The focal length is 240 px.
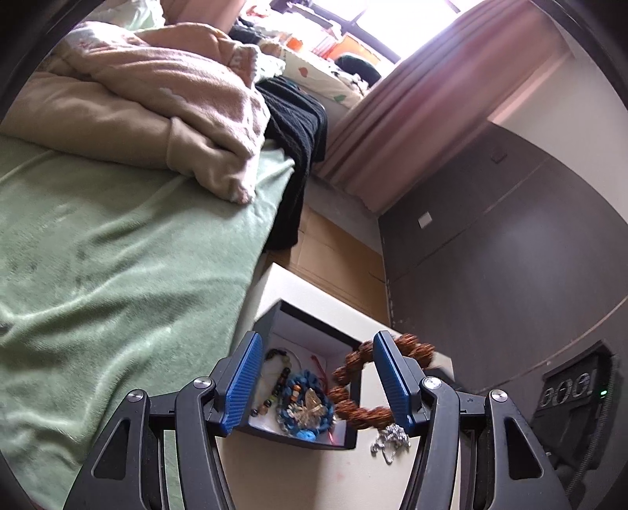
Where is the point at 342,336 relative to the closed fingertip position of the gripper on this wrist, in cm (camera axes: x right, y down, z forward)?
(2.7, 2.9, 10.8)

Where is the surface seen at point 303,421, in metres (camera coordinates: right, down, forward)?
(-0.011, 0.138, 0.193)

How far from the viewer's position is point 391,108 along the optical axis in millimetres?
1128

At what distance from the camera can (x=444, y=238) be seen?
1104 mm

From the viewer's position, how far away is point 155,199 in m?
0.234

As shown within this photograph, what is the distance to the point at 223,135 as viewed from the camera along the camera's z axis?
286mm

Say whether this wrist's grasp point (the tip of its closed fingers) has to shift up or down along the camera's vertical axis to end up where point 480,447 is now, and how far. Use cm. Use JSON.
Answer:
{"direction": "down", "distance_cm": 2.2}

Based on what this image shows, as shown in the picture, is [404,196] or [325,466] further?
[404,196]

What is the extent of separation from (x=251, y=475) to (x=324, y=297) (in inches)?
9.54

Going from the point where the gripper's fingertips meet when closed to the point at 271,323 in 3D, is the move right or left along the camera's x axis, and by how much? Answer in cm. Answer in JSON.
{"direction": "left", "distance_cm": 3.7}

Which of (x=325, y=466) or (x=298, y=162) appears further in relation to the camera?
(x=298, y=162)

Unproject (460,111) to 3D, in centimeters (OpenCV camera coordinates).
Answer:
(89.3, -99.2, 103.9)

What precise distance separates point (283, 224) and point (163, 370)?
2.181 feet

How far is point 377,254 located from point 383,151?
663 mm

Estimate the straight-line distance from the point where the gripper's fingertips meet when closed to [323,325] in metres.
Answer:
0.103

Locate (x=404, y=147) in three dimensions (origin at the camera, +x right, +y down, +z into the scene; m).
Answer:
(0.561, -0.789, 1.305)

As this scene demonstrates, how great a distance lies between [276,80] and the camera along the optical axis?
80.5 centimetres

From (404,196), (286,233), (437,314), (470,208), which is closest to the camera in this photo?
(286,233)

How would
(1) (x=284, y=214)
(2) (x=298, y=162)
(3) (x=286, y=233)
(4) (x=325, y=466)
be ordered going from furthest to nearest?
(3) (x=286, y=233)
(1) (x=284, y=214)
(2) (x=298, y=162)
(4) (x=325, y=466)

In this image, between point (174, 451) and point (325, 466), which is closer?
point (174, 451)

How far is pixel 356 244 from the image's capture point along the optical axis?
1388 millimetres

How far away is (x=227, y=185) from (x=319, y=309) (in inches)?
8.41

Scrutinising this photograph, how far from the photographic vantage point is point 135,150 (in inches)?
8.47

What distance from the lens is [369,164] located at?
4.675 feet

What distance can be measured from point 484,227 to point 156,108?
3.942 ft

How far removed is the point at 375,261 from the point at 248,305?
1.221m

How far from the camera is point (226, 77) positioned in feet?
0.954
